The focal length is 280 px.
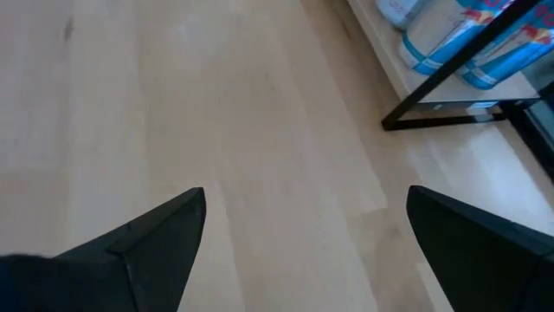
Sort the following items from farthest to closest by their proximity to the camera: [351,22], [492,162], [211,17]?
[351,22] > [492,162] > [211,17]

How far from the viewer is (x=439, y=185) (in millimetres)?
274

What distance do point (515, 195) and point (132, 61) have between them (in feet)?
1.314

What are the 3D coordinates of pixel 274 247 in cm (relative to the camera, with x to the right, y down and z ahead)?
(-0.1, 6.5, 20.0)

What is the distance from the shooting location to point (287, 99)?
10.53 inches

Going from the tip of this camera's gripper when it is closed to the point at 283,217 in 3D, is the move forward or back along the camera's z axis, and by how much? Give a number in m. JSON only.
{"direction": "forward", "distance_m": 0.103}

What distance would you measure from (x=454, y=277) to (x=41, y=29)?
0.311 m

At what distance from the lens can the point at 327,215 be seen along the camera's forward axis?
224 mm

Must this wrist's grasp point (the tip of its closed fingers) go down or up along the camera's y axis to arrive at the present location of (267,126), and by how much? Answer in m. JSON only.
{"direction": "up", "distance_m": 0.043}

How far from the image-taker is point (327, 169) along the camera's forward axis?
0.800 feet

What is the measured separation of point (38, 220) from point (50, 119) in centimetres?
7.2

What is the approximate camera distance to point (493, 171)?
1.009 feet

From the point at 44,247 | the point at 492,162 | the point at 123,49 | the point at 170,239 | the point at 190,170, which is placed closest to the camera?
the point at 170,239

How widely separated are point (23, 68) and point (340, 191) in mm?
259

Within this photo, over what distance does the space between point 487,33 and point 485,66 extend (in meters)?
0.101

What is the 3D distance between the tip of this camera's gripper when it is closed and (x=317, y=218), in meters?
0.117

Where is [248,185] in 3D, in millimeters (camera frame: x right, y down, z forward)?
(-22, 23, 216)

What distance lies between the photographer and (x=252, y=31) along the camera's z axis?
11.66 inches

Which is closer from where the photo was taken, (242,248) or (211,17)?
(242,248)

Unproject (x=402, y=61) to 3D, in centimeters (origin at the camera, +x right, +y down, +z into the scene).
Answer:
(12.0, -8.9, 26.6)

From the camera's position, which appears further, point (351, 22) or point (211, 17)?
point (351, 22)

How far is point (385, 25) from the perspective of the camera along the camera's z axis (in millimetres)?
285

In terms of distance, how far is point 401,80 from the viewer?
0.850 ft

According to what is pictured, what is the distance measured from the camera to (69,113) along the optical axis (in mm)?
200

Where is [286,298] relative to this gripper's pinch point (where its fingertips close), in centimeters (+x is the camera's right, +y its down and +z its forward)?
(-0.4, 7.7, 7.8)

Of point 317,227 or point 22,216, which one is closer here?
point 22,216

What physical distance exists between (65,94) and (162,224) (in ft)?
0.625
